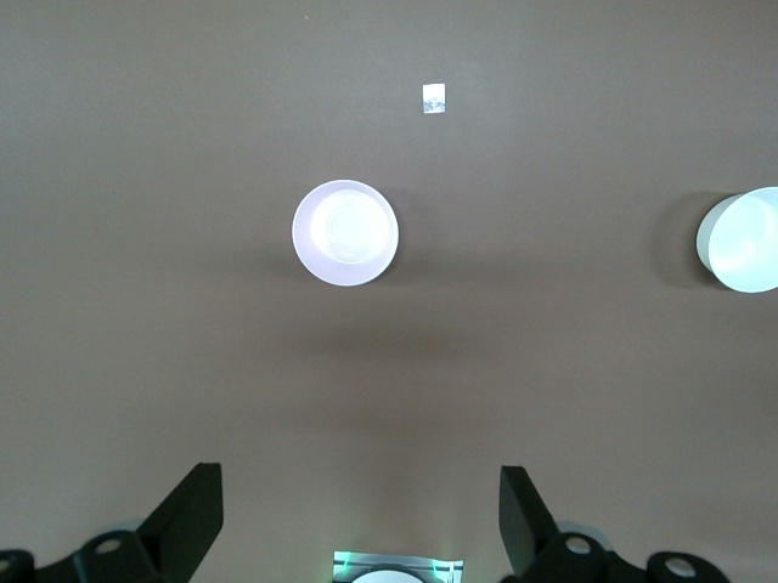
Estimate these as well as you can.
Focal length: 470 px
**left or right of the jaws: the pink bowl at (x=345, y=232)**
left

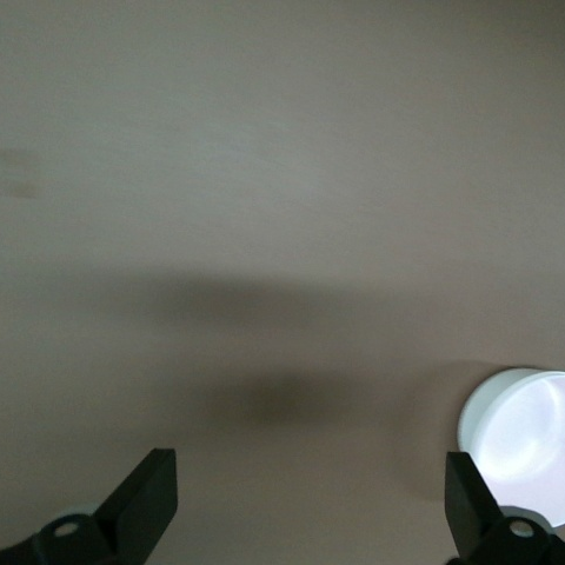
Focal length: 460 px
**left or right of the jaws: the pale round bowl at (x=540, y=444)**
right

